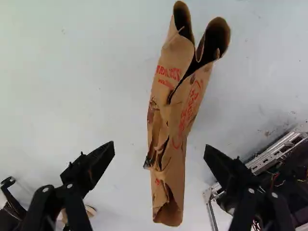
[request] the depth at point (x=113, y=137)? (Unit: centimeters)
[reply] Around 59.4 centimeters
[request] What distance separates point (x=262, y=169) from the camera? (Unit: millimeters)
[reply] Around 444 millimeters
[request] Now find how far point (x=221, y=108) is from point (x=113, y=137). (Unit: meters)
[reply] Around 0.520 meters
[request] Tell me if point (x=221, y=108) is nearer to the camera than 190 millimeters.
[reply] No
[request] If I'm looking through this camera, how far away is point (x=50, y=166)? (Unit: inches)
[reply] Around 29.3 inches
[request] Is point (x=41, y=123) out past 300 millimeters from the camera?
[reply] Yes
